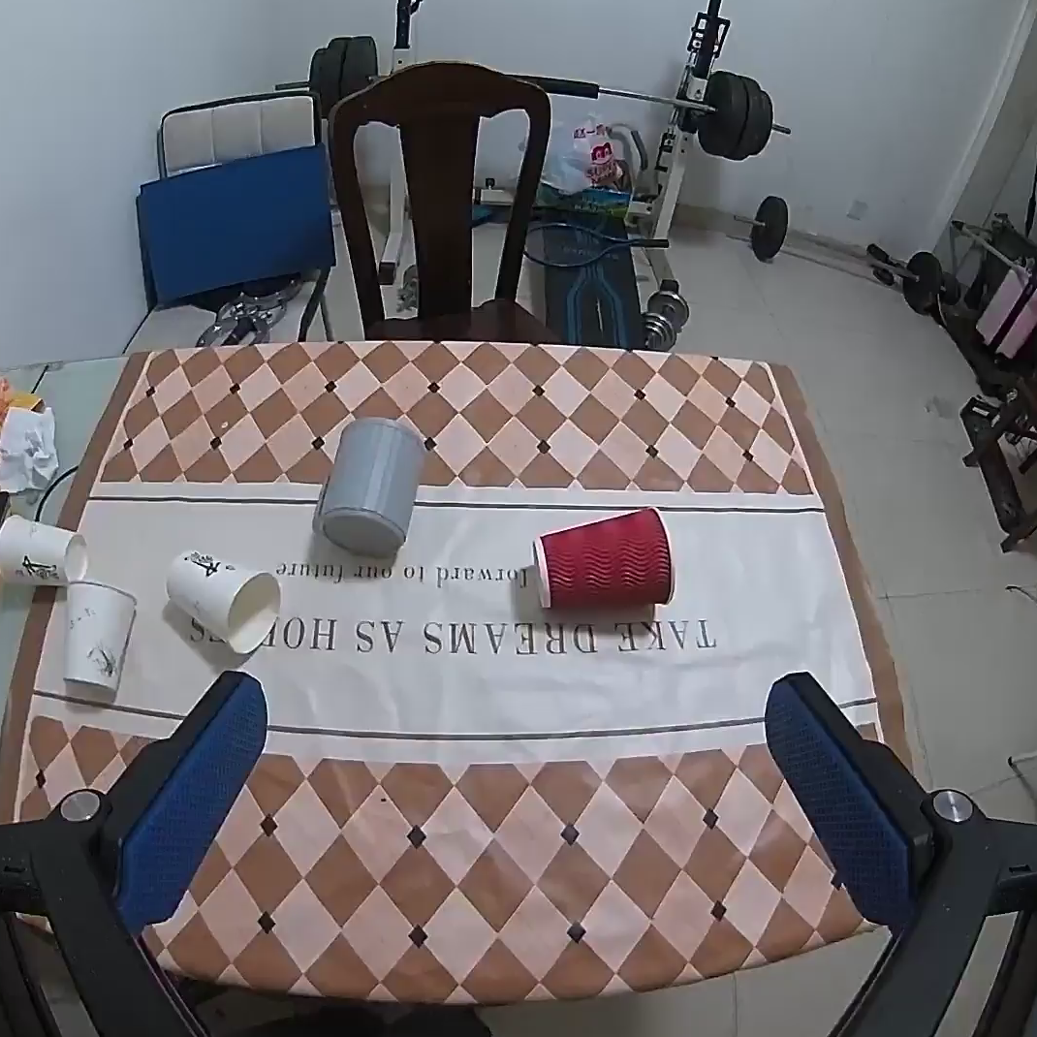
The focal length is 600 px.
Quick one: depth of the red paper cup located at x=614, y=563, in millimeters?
483
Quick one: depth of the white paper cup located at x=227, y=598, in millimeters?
432
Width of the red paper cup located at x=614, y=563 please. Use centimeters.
7.2
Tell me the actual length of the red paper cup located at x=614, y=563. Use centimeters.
11.1
